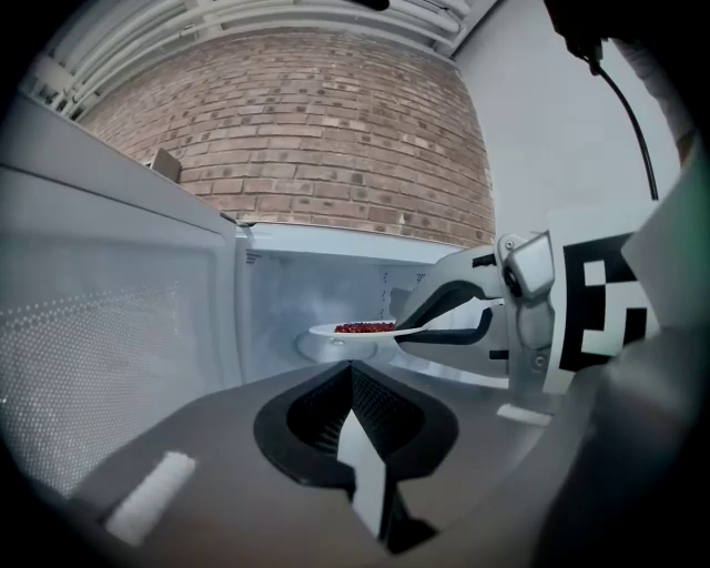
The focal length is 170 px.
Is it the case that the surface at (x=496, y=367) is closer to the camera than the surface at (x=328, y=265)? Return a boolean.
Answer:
True
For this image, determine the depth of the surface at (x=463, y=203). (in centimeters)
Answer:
59.6 cm
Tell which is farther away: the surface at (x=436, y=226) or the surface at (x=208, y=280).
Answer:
The surface at (x=436, y=226)
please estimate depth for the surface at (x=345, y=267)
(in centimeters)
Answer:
46.9 cm
